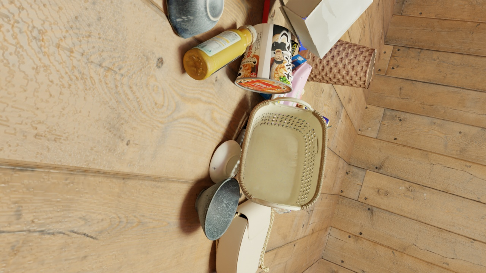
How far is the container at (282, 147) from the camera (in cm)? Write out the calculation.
Opposite edges: (282, 97), (282, 209)
Actual size ~ 25.6 cm
Size in the image = 209 - 97 = 112 px
Focal length ~ 350 px
Distance = focal length * actual size / size in the image = 350 * 25.6 / 112 = 80.0 cm
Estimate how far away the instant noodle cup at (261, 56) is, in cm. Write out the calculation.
Opposite edges: (264, 23), (264, 93)
Actual size ~ 15.0 cm
Size in the image = 93 - 23 = 70 px
Distance = focal length * actual size / size in the image = 350 * 15.0 / 70 = 75.0 cm
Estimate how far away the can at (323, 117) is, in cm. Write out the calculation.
Opposite edges: (296, 103), (331, 126)
Actual size ~ 12.7 cm
Size in the image = sqrt((331 - 296)**2 + (126 - 103)**2) = 42 px
Distance = focal length * actual size / size in the image = 350 * 12.7 / 42 = 105.8 cm
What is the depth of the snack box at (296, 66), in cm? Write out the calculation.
Opposite edges: (303, 57), (265, 99)
Actual size ~ 14.7 cm
Size in the image = sqrt((303 - 265)**2 + (99 - 57)**2) = 57 px
Distance = focal length * actual size / size in the image = 350 * 14.7 / 57 = 90.3 cm
